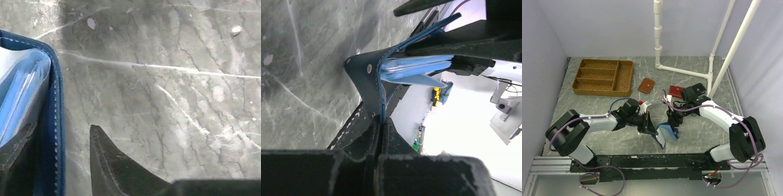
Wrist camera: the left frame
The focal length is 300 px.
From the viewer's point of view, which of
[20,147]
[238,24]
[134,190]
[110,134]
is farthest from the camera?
[110,134]

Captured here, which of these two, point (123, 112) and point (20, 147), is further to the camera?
point (123, 112)

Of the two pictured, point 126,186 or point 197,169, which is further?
point 197,169

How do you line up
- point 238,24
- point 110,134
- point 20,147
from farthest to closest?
point 110,134, point 238,24, point 20,147

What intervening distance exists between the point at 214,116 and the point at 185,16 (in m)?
0.07

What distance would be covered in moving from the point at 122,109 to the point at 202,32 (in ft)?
0.24

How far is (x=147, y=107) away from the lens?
0.21 metres

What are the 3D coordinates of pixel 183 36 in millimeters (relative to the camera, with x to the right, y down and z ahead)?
(33, -40, 204)

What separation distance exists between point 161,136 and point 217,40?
7.2 cm

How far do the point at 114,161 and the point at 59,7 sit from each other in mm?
160

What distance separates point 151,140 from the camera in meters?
0.21

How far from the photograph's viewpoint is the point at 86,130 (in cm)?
22.2

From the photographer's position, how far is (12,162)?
89 mm

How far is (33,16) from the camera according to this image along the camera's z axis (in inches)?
8.79

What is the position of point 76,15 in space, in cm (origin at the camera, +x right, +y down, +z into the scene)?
(-4.0, -6.1, 21.7)

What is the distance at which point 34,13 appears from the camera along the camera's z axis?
223 mm

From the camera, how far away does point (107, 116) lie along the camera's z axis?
218mm

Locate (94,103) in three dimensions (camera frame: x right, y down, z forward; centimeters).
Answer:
(-2.7, 0.4, 21.9)

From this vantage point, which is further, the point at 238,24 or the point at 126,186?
the point at 238,24

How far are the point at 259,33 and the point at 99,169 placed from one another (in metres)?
0.14

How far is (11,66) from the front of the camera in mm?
140

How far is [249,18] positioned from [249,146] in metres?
0.08

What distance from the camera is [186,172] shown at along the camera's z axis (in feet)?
0.69
